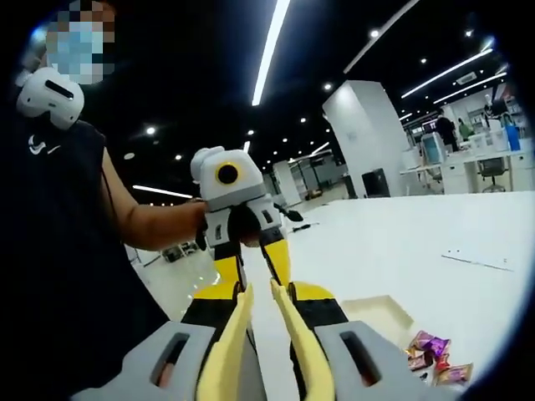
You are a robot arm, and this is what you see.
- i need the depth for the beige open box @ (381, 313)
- 27.6 cm
